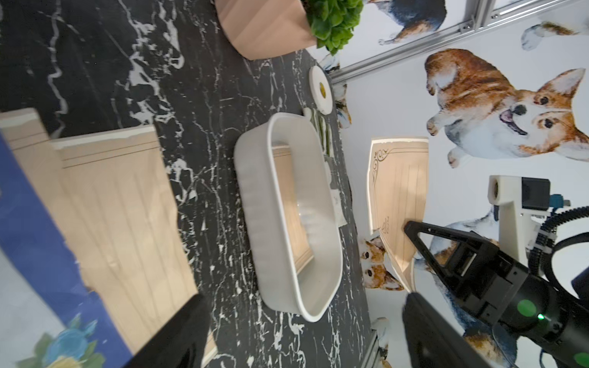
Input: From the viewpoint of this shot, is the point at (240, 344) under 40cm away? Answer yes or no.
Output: yes
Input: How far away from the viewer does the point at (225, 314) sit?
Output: 28.4cm
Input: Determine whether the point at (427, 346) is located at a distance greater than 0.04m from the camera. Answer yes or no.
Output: yes
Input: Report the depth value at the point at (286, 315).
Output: 37.9cm
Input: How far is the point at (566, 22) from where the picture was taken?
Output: 55.4cm
